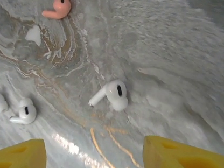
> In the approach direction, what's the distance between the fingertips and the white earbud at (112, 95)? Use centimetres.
5.6
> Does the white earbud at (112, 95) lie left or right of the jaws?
right
